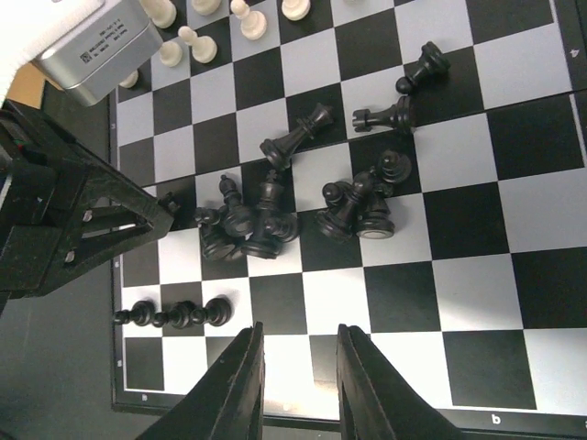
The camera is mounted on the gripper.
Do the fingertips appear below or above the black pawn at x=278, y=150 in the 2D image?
Below.
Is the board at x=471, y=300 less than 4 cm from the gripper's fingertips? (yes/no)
No.
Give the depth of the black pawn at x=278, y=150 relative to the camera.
17.9 cm.
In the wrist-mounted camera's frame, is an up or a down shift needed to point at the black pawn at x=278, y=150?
Up.
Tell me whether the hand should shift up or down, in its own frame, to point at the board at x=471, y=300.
Down.
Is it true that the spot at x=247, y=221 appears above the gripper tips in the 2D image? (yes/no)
Yes.
